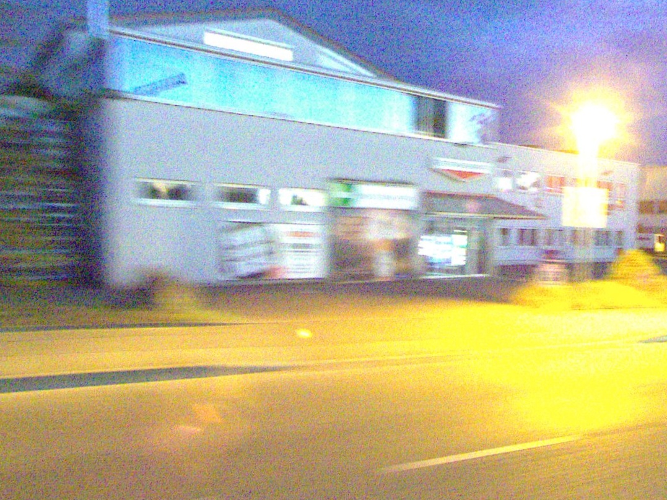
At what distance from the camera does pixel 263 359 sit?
7.96 m

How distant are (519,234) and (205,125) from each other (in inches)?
844

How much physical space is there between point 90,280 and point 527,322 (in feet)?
46.5

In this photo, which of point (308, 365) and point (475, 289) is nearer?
point (308, 365)

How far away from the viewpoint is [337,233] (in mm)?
21165

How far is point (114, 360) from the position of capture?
751cm

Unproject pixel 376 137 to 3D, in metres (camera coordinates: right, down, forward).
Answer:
(1.59, -3.91, 22.07)

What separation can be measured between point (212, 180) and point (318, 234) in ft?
12.9

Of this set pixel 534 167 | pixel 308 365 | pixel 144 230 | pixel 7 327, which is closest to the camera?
pixel 308 365

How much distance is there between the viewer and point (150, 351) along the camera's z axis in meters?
8.04

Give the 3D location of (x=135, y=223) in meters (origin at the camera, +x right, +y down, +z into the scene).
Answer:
(-5.46, -0.70, 17.93)

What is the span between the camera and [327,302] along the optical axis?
15260 millimetres

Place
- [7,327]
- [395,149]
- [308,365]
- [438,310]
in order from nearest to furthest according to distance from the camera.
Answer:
1. [308,365]
2. [7,327]
3. [438,310]
4. [395,149]

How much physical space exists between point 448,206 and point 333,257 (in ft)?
17.4

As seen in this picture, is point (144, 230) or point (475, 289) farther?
point (475, 289)

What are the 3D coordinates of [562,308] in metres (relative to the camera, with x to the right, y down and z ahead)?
(4.95, 1.22, 12.68)

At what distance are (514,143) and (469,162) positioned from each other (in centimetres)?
1116

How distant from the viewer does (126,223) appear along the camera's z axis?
17790mm

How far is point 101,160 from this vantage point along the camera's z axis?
742 inches

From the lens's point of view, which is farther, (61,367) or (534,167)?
(534,167)

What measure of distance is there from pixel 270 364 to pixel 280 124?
13.5 metres

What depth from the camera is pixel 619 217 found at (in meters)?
39.4

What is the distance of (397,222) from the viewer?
73.9 ft
